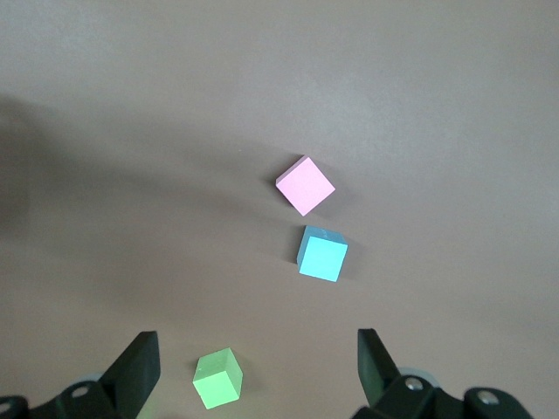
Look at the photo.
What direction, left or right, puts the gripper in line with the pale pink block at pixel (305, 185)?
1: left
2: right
2
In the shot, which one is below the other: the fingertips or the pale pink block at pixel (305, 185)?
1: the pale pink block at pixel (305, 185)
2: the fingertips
2
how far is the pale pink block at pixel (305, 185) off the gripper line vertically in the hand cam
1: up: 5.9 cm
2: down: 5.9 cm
1
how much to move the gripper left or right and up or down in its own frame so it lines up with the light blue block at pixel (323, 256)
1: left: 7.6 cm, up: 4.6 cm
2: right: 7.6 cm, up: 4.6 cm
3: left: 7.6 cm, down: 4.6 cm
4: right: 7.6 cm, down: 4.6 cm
4
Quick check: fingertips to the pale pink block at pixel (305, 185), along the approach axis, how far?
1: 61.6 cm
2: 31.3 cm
2
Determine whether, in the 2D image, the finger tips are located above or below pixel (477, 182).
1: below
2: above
1
